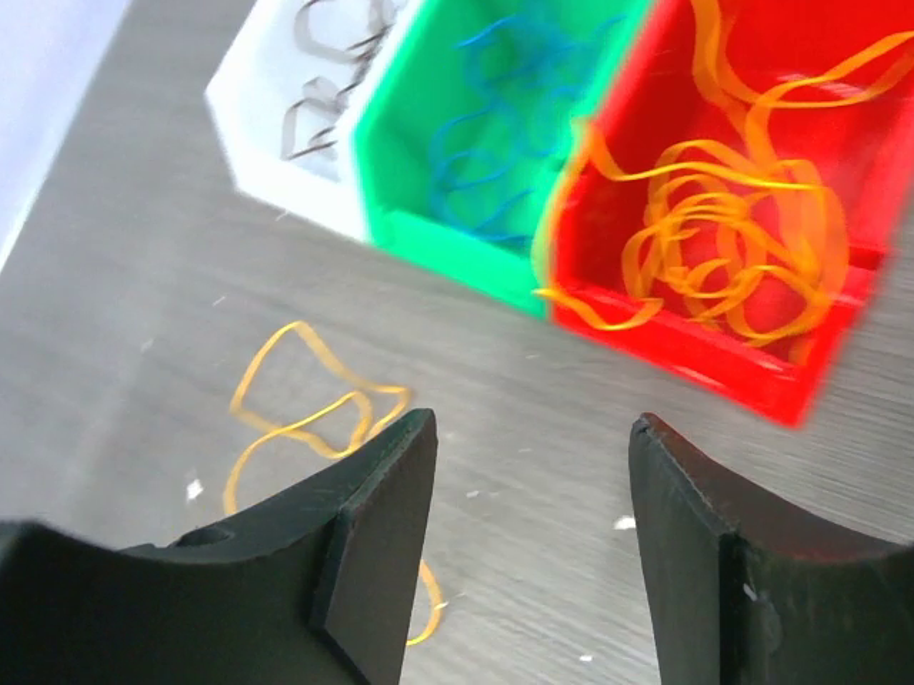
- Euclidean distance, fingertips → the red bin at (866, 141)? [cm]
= 23.7
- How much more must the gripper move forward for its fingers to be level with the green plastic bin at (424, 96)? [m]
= 0.227
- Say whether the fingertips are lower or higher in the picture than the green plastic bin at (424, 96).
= lower
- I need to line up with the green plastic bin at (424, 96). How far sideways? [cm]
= left 5.7
